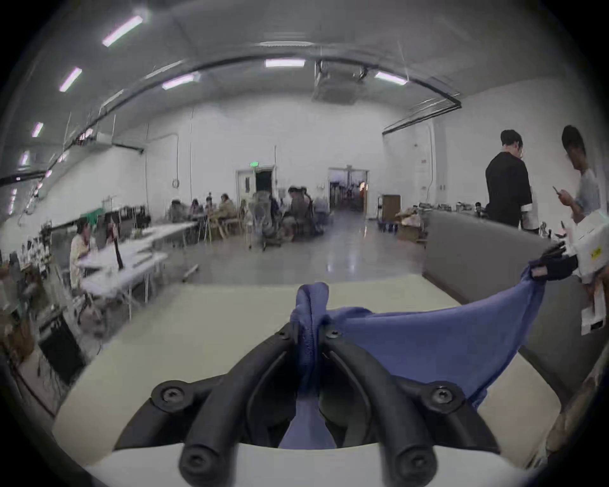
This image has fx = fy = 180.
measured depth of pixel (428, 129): 5329mm
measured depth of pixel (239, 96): 5241mm
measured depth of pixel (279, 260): 3170mm
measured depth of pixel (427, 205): 4020mm
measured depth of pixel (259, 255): 3399mm
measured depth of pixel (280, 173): 6416mm
